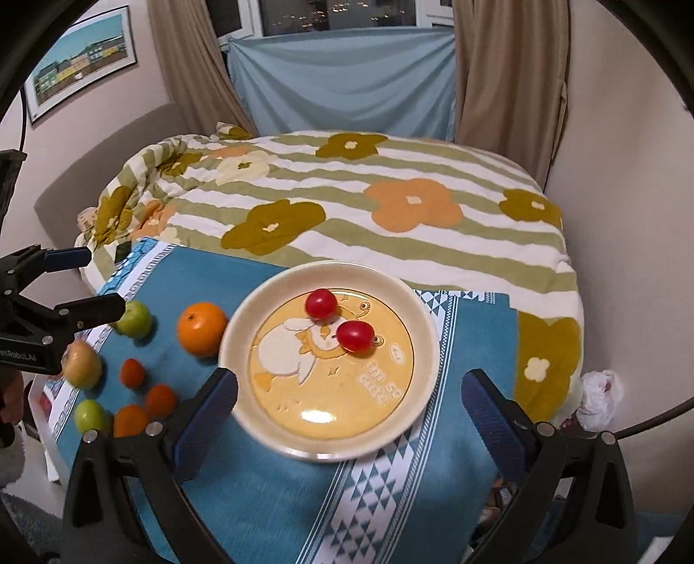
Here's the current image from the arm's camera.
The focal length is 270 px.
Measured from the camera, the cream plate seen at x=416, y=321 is 247 millimeters away.
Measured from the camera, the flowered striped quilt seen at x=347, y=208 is 704 millimeters away.
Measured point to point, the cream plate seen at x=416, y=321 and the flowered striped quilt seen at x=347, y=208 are 533 millimeters apart.
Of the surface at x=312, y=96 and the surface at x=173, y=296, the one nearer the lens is the surface at x=173, y=296.
